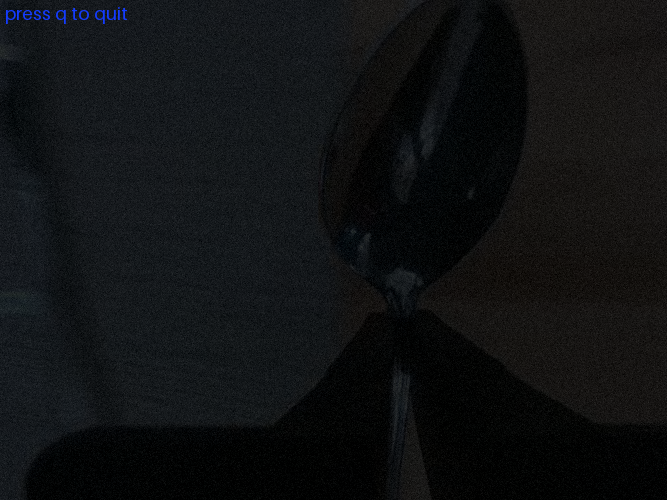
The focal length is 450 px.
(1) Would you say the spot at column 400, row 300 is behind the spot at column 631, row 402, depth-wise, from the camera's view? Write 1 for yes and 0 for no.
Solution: 0
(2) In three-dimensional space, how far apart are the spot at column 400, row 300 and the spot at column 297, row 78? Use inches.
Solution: Roughly 3 in
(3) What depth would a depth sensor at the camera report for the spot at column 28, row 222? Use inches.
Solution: Roughly 7 in
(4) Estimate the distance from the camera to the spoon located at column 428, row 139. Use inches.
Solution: Roughly 4 in
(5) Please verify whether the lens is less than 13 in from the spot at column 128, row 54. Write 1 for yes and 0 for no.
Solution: 1
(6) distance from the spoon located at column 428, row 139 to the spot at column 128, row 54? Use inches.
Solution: Roughly 4 in
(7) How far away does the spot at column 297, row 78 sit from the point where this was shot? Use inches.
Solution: Roughly 5 in
